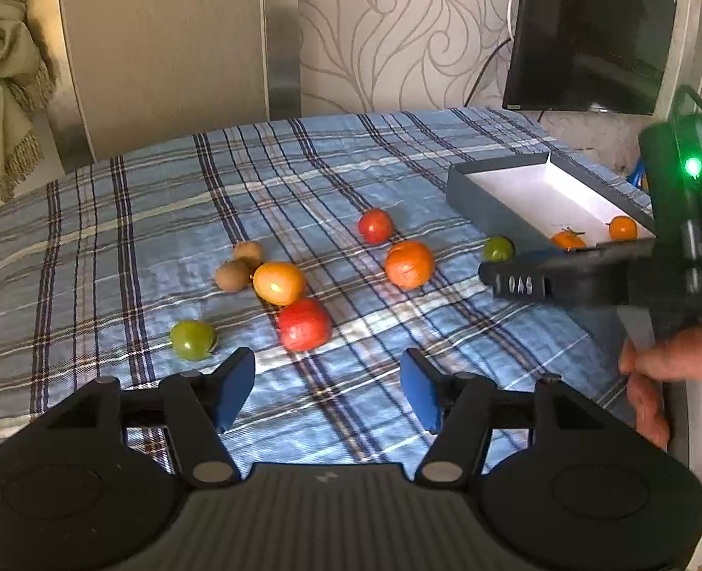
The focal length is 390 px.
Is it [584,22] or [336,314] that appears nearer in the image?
[336,314]

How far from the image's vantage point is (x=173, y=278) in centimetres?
29.7

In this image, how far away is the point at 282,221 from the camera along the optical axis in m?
0.360

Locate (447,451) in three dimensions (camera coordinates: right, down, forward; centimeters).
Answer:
(1.9, 3.2, 6.9)

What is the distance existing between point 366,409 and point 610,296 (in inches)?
5.73

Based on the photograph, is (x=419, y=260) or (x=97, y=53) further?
(x=97, y=53)

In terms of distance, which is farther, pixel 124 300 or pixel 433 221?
pixel 433 221

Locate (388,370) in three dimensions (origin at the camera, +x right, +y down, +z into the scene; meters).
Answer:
(0.024, 0.054, 0.244)

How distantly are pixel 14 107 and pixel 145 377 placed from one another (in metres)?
0.398

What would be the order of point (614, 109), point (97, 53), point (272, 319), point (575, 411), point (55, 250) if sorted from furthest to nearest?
point (614, 109) → point (97, 53) → point (55, 250) → point (272, 319) → point (575, 411)

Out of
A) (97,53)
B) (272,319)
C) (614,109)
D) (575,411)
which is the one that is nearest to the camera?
(575,411)

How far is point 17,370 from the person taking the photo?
21.2 centimetres

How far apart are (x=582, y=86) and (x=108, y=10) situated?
3.426 ft

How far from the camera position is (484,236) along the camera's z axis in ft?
1.167

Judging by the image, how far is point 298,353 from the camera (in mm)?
252

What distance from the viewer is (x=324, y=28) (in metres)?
0.549

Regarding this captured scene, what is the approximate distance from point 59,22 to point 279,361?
0.520m

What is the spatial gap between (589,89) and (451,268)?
905 mm

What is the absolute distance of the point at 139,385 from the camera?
0.222 m

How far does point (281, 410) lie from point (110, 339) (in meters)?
0.141

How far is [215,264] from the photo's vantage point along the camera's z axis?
1.019 feet

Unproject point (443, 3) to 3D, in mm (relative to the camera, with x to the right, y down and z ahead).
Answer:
(188, -538, 591)

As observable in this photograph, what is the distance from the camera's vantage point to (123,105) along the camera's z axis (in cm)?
44.5
